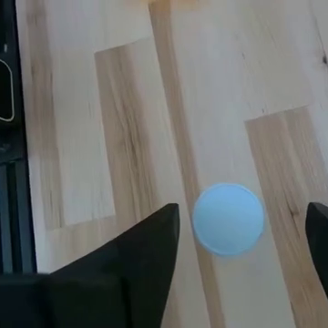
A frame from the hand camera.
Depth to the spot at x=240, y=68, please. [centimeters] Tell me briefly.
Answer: Measured from the camera, the spot at x=240, y=68 is 18 cm away.
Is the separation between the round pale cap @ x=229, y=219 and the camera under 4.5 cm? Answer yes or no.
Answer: no
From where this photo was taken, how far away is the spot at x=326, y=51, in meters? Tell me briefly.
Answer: The depth of the spot at x=326, y=51 is 0.16 m.
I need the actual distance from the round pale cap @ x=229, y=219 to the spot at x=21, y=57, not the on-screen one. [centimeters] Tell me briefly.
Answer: Straight-line distance, the round pale cap @ x=229, y=219 to the spot at x=21, y=57: 20 cm.
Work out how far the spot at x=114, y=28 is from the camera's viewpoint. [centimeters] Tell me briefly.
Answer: The range from the camera to the spot at x=114, y=28 is 21 cm.
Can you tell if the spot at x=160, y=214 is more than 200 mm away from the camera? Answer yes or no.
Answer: no
